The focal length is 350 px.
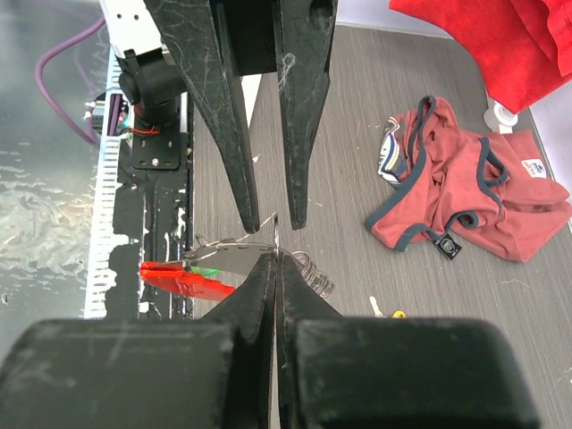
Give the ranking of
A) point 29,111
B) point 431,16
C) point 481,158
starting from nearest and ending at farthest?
point 29,111
point 431,16
point 481,158

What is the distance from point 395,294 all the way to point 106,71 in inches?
23.25

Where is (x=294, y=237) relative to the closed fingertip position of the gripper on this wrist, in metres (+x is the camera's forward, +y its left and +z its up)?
(0.396, -0.023, -0.011)

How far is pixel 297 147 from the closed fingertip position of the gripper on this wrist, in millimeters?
49

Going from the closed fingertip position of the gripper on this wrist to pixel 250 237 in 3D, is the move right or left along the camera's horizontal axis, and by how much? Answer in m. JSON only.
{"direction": "left", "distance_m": 0.044}

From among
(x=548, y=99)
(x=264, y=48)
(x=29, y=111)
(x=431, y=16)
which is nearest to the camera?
(x=264, y=48)

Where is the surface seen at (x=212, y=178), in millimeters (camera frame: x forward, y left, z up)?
(550, 108, 63)

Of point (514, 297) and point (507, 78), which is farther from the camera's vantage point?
point (514, 297)

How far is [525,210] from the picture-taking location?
628mm

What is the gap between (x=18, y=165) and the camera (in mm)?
493

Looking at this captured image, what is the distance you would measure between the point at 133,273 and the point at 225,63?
1.392 ft

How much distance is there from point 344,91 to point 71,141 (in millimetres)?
474

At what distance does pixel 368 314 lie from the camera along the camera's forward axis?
52.8 cm

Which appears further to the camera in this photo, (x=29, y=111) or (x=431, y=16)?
(x=431, y=16)

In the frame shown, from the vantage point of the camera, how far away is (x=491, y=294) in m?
0.58

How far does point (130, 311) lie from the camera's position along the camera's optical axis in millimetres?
461

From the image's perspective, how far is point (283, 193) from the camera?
566 millimetres

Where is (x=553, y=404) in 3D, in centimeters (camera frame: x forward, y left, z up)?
(53.9, -42.2, -28.8)

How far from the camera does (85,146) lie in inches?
20.63

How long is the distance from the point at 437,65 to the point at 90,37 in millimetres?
670

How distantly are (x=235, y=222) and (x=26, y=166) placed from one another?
0.31 meters

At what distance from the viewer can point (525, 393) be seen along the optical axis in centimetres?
3.1

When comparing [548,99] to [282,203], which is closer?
[282,203]

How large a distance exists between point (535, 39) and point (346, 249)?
0.39m

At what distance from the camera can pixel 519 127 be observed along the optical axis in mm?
725

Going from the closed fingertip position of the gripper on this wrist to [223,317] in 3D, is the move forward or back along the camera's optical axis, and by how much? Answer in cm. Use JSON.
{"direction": "back", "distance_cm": 6.9}

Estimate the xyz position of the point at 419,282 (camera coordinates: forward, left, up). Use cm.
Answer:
(56.2, -22.2, -10.3)
